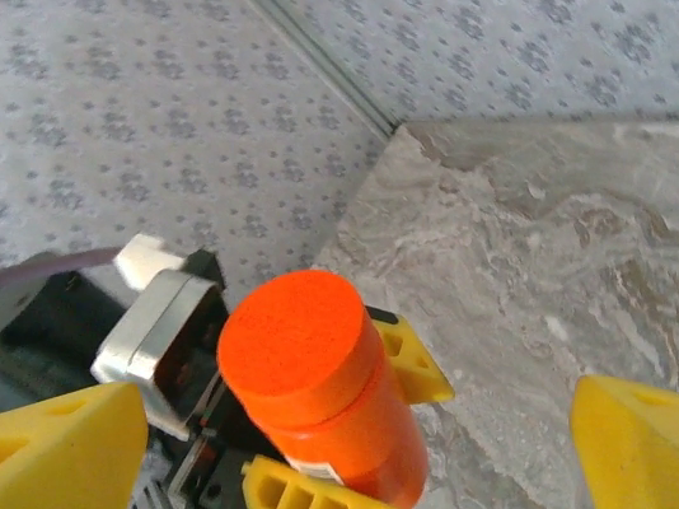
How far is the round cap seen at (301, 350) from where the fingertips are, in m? 0.059 m
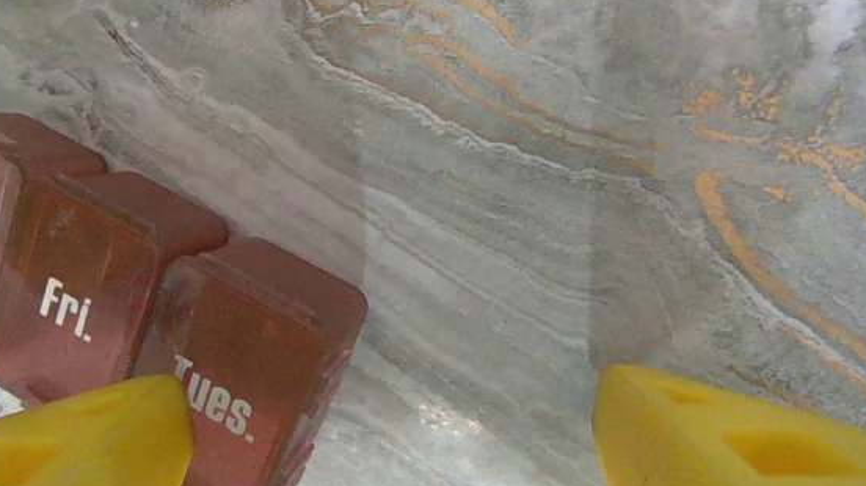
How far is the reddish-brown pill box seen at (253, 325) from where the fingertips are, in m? 0.024 m
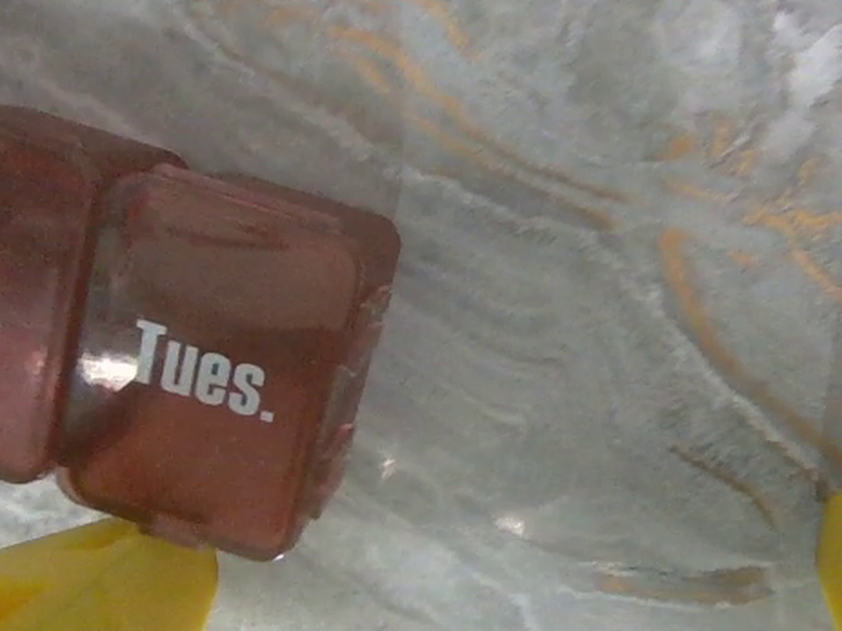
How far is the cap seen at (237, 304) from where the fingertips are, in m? 0.047 m
